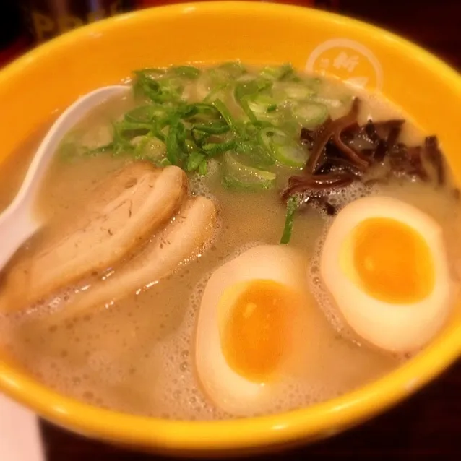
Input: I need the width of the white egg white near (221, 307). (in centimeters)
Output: 3 cm.
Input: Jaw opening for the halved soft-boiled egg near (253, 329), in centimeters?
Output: 3 cm.
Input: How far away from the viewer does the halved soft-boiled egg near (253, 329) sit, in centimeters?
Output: 26 cm.
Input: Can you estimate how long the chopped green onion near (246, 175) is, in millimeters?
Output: 19 mm.
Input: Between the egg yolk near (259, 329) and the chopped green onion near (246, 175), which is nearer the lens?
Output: The egg yolk.
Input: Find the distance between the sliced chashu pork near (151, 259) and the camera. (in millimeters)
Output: 282 mm.
